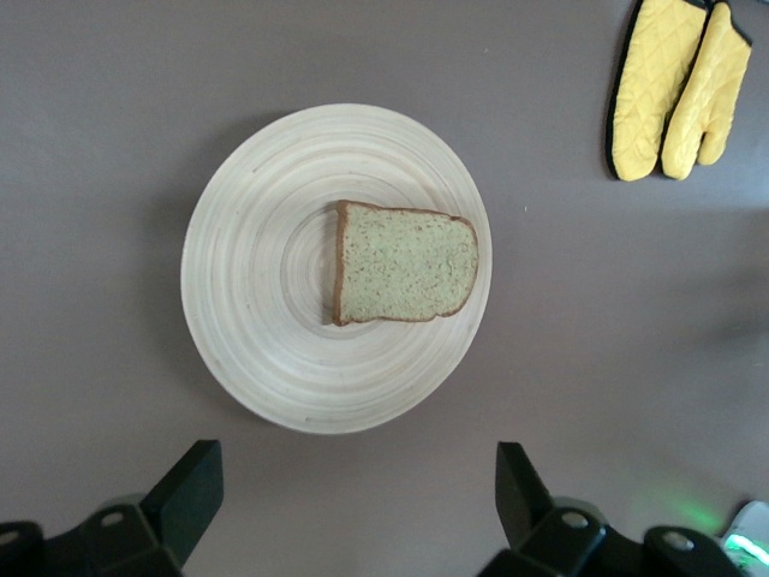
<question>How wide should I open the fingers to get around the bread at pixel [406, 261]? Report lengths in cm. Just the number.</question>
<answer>14</answer>
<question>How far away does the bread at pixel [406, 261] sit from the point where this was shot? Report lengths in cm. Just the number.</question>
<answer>45</answer>
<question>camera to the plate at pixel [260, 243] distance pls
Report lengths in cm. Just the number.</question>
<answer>41</answer>
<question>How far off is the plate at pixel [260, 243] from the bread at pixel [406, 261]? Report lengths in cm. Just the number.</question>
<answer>14</answer>
